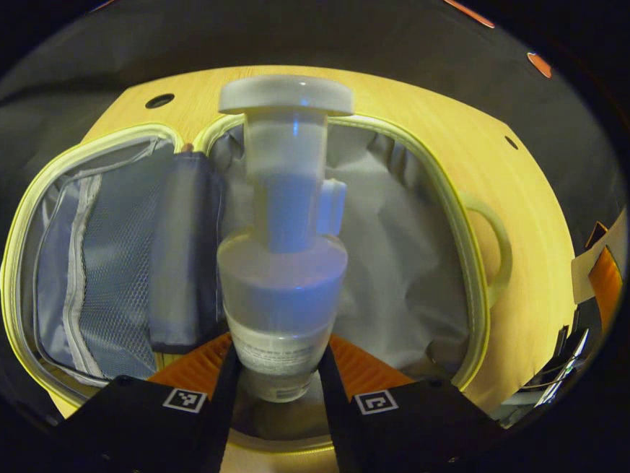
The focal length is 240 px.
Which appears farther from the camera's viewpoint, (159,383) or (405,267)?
(405,267)

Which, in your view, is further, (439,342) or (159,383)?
(439,342)

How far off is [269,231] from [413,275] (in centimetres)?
17.8

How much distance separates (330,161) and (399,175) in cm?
7.9

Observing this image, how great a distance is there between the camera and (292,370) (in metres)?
0.10

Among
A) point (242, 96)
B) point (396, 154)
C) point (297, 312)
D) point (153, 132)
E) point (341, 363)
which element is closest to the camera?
point (242, 96)

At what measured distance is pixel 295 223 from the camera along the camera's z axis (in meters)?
0.07

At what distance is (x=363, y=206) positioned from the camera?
0.752ft

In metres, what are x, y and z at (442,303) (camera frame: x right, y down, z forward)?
(0.125, 0.071, 0.190)

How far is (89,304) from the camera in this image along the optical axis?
4.34 inches

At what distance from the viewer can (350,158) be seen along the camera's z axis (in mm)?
244

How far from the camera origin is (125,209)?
150 millimetres

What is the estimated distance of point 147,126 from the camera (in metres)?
0.16

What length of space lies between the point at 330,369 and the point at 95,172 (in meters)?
0.30

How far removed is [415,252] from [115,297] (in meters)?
0.27

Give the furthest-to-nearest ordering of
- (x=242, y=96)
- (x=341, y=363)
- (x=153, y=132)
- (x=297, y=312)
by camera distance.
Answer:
(x=153, y=132) > (x=341, y=363) > (x=297, y=312) > (x=242, y=96)

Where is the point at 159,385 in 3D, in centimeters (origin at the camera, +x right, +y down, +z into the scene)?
(-5.9, 6.9, 5.8)

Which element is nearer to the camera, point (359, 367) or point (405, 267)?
point (359, 367)

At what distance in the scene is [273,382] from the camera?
0.10 metres

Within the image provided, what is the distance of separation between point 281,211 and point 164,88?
0.47 m

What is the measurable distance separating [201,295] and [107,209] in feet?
0.47

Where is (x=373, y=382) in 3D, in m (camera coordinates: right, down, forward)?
(0.030, 0.075, 0.085)

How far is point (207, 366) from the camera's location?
0.09 metres
